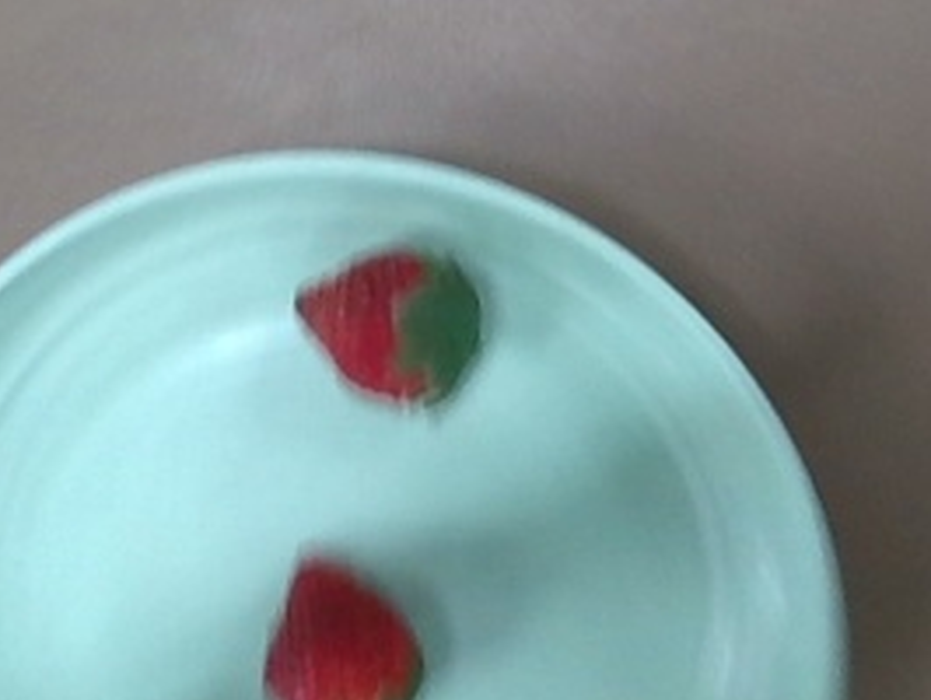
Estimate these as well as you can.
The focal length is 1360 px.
The strawberry at x=393, y=316 is roughly 0.030m across.
Along the camera's viewing axis, the strawberry at x=393, y=316 is 0.254m out.
